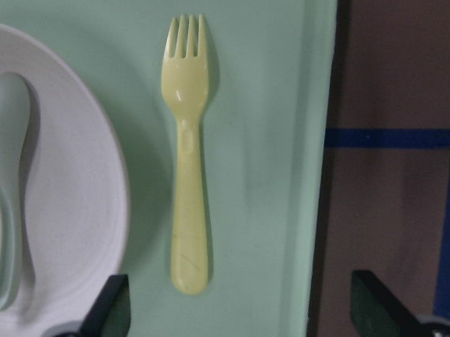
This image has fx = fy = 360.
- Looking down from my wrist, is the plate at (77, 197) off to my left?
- Yes
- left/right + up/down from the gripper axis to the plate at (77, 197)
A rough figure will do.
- Left by 9 centimeters and up by 2 centimeters
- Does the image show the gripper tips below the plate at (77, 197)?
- Yes
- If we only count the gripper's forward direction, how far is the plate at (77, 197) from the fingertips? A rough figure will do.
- Roughly 6 centimeters
